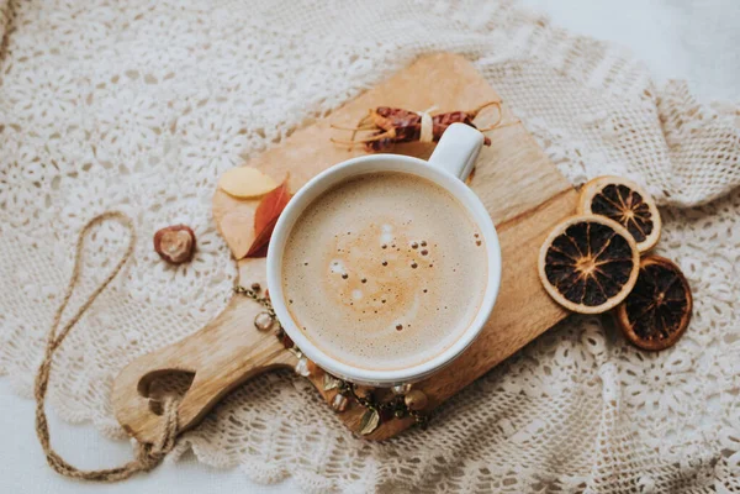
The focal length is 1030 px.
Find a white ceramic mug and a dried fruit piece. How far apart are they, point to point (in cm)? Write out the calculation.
White ceramic mug: at (443, 175), depth ≈ 46.6 cm
Dried fruit piece: at (588, 263), depth ≈ 50.2 cm
Gap in the image plane ≈ 8.4 cm
Depth gap = 50.2 − 46.6 = 3.6 cm
Total distance = √(gap in the image plane² + depth gap²) = √(8.4² + 3.6²) = 9.1 cm
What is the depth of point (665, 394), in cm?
52.3
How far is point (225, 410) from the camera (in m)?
0.518
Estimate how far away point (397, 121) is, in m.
0.504
